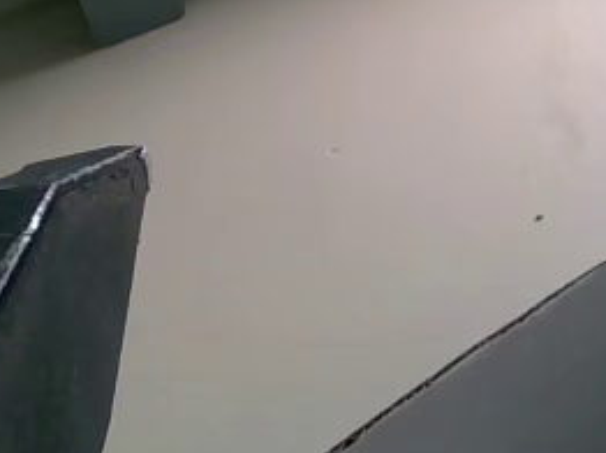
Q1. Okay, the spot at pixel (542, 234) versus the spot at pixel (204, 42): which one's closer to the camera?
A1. spot at pixel (542, 234)

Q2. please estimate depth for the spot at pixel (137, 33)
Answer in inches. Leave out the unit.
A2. 15.0

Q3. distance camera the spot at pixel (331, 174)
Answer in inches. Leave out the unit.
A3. 12.7

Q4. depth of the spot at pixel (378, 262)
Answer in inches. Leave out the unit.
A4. 11.5

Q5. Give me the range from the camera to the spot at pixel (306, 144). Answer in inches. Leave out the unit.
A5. 13.2

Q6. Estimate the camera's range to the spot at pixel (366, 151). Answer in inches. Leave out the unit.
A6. 12.9

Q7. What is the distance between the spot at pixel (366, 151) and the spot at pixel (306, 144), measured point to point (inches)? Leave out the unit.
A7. 0.9

